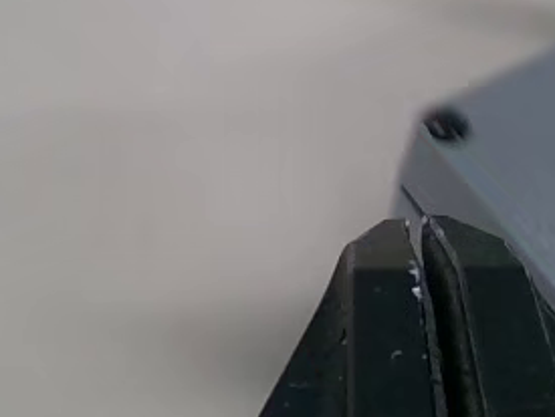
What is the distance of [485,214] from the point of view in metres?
0.115

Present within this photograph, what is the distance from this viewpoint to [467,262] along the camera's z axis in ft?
0.252

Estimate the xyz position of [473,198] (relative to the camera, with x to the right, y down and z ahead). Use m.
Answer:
(0.029, -0.002, 0.116)

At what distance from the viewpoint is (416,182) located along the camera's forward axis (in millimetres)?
128

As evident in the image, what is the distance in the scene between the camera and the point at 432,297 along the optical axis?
0.257ft

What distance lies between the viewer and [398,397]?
63 mm

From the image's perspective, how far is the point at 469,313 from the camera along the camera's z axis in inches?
2.75

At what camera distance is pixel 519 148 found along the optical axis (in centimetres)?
11.8

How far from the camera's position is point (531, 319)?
69 mm

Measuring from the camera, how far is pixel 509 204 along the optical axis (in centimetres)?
11.3

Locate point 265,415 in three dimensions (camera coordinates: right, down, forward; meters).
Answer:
(-0.001, 0.017, 0.066)

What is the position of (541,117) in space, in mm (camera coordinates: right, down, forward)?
(41, -14, 120)
